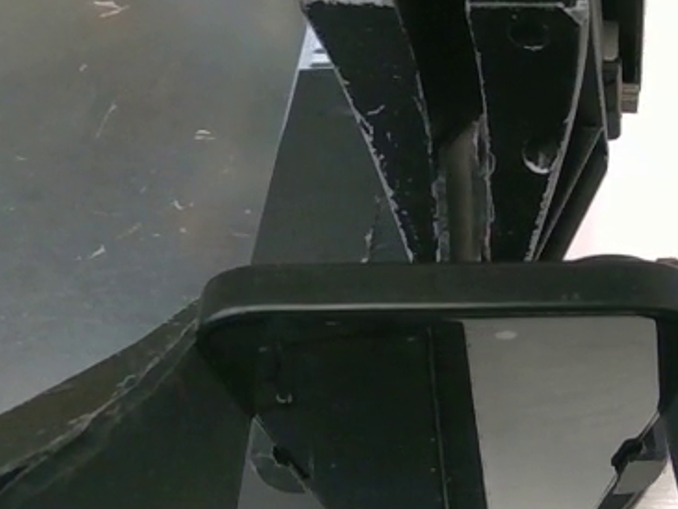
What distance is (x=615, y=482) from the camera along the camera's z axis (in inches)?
5.82

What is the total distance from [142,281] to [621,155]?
0.879ft

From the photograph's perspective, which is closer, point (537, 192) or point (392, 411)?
point (392, 411)

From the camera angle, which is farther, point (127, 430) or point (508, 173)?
point (508, 173)

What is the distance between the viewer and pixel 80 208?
492 millimetres

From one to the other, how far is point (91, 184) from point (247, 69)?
0.114m

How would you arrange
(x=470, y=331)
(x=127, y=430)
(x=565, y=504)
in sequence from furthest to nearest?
(x=565, y=504) > (x=470, y=331) > (x=127, y=430)

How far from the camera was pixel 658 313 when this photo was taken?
0.102m

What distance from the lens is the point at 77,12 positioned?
56.5cm

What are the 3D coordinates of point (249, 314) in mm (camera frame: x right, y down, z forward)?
(-11, 8, 110)

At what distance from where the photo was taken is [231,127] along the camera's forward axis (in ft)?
1.597

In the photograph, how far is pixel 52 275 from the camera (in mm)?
476

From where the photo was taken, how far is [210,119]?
494 mm

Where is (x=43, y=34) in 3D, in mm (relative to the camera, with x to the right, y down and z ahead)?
(-197, -150, 564)

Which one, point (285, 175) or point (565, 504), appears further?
point (285, 175)

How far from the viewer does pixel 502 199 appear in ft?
0.588

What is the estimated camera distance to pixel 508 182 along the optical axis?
177 millimetres

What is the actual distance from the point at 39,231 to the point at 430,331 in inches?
16.77

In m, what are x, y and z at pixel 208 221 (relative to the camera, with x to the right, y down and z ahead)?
(-0.070, -0.019, 0.462)

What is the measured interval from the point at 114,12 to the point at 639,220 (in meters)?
0.375

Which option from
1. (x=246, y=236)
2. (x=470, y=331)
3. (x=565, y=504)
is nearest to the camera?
(x=470, y=331)

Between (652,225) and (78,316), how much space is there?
308 millimetres

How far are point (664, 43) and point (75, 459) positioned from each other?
432mm
